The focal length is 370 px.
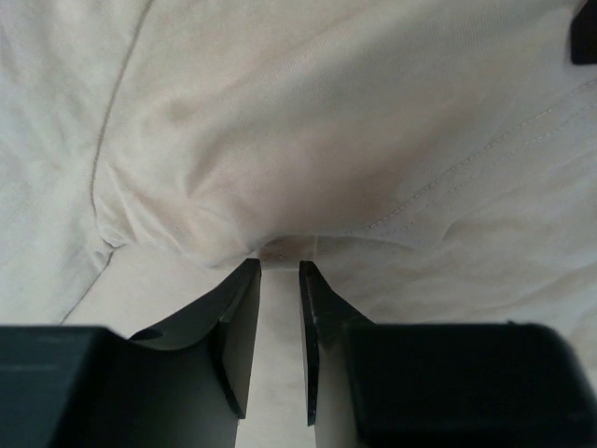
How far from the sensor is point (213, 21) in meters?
0.12

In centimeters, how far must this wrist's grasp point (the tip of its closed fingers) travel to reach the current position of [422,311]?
6.9

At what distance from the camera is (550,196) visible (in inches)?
5.18

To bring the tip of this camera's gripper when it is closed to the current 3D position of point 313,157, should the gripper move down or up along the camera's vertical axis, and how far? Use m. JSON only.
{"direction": "up", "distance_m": 0.040}

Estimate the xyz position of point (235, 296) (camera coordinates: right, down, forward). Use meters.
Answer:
(-0.016, 0.019, 0.104)

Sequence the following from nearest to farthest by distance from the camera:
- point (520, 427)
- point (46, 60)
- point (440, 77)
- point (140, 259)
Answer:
point (520, 427)
point (440, 77)
point (46, 60)
point (140, 259)

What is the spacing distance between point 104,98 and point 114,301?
0.11m

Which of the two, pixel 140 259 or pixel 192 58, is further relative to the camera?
pixel 140 259

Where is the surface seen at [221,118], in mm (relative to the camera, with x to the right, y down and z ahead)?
(-23, -36, 120)

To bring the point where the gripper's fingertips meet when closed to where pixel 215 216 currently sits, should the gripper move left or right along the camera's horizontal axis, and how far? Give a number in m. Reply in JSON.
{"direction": "left", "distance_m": 0.023}

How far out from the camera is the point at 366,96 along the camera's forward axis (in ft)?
0.37

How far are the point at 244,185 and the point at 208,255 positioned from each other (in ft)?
0.12

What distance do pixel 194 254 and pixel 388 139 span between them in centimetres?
8.6

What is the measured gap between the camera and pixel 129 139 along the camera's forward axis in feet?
0.47

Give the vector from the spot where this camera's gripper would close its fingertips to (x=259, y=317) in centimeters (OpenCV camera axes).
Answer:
(-1.0, 2.8, 3.1)

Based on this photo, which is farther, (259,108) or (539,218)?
(539,218)

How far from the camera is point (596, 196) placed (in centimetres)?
13.0

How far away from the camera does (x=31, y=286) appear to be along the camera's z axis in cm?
19.6

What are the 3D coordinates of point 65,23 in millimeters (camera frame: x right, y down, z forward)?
(-78, -71, 126)

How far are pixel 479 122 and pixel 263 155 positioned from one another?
7.1 centimetres

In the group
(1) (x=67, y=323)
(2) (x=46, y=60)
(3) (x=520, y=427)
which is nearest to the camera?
(3) (x=520, y=427)

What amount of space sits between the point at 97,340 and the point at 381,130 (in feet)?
0.34

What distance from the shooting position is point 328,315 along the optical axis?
0.09 metres

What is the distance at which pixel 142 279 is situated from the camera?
18.2cm

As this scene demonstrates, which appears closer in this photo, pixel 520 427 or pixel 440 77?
pixel 520 427

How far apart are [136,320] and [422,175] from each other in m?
0.16

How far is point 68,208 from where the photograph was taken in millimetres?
166
